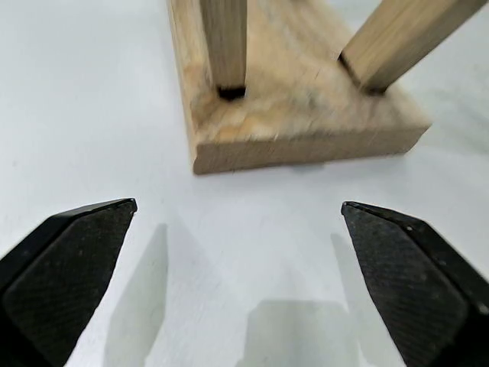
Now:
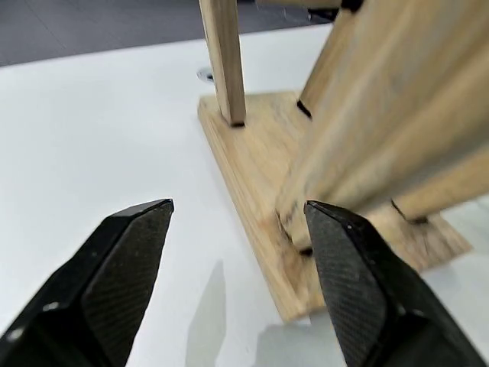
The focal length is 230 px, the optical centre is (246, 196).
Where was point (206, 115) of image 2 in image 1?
out of view
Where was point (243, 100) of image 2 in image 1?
out of view
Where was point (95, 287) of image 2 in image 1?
on the gripper
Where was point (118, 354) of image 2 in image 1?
on the gripper
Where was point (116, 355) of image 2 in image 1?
on the gripper
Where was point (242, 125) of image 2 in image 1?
out of view
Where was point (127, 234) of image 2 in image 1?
on the gripper
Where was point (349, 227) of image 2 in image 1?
on the gripper
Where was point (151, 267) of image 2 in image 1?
on the gripper
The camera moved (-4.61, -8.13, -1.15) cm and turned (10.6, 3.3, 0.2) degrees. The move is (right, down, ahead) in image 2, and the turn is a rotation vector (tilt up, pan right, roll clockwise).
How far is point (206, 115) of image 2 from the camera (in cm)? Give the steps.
In image 1: out of view, so can't triangulate
Depth ≈ 22.9 cm
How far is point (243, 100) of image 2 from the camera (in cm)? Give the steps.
In image 1: out of view, so can't triangulate
Depth ≈ 19.7 cm
